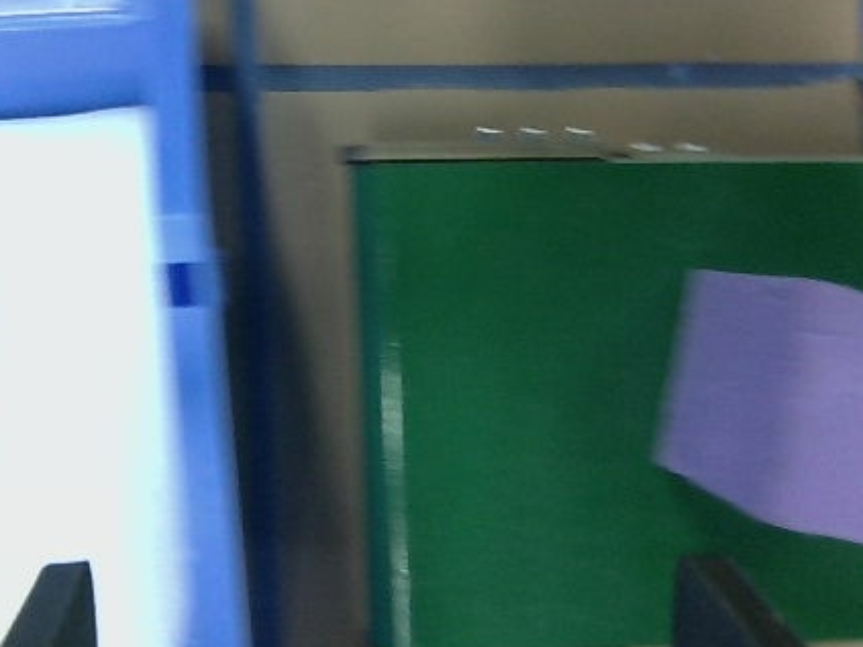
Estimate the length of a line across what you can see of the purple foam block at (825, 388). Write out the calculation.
True span ~ 6.5 cm
Endpoints: (798, 528), (846, 288)
Span in the image = sqrt((846 - 798)**2 + (528 - 288)**2) = 245 px
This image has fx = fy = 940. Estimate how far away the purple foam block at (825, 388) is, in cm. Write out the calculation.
Distance = focal length * true span / span in the image = 940 * 6.5 / 245 = 24.9 cm
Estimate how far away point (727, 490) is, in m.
0.270
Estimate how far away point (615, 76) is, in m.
0.351
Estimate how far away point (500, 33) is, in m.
0.350
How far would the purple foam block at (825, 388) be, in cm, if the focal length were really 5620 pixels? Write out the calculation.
Distance = focal length * true span / span in the image = 5620 * 6.5 / 245 = 149.1 cm
